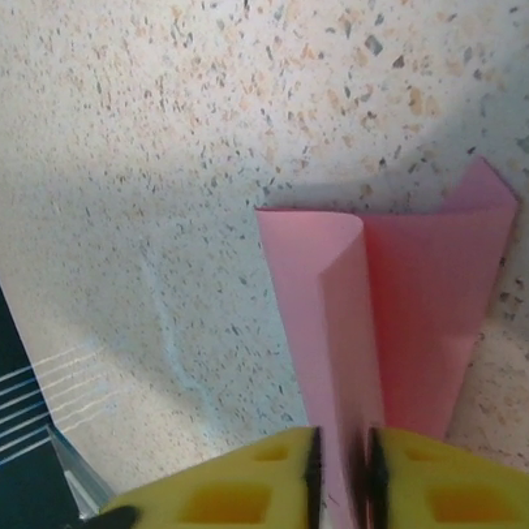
left or right from the fingertips to the paper at <429, 297>: Right.
the paper at <429, 297> distance to camera: 4.5 in.
Wrist image vertical direction from the gripper's centerline for the paper at <429, 297>: Up.
